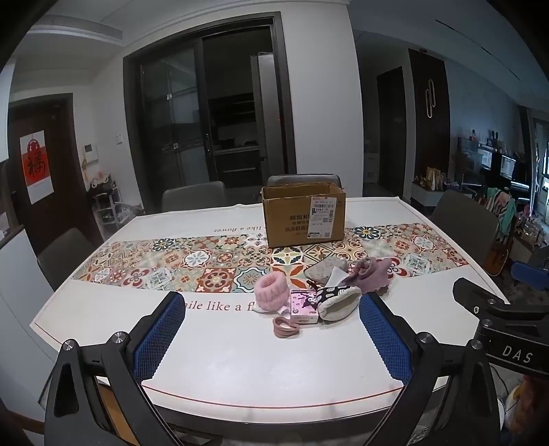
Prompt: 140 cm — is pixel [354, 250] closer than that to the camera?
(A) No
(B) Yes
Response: B

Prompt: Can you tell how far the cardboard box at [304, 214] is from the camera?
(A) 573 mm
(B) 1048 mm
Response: A

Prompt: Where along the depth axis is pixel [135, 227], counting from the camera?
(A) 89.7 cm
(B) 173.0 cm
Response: A

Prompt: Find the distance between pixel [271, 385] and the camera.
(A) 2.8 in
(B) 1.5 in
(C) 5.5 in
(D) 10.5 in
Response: D

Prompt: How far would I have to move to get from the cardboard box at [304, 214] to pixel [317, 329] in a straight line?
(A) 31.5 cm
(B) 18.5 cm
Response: A

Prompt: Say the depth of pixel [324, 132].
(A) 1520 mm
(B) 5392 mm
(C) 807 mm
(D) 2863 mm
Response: A

